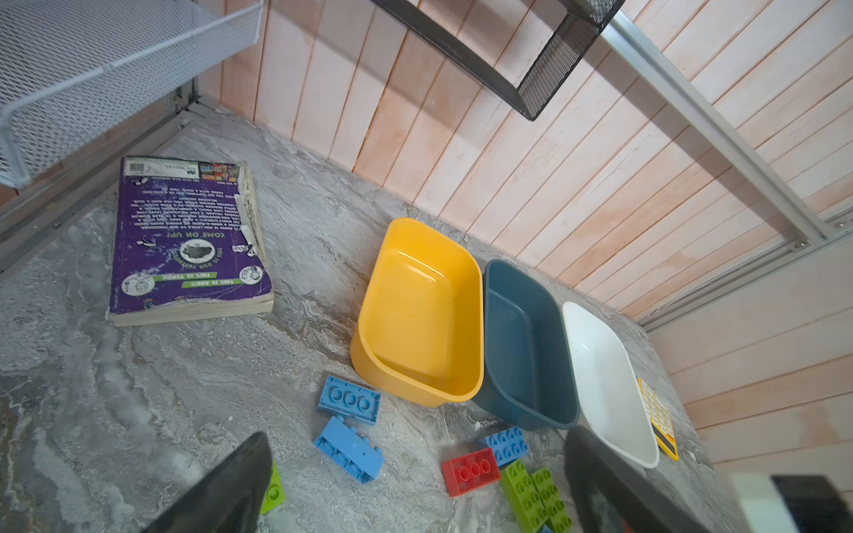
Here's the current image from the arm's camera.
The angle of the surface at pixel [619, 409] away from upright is 3°.
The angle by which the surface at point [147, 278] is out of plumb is 85°.
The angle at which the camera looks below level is 39°.
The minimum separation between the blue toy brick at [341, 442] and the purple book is 13 cm.
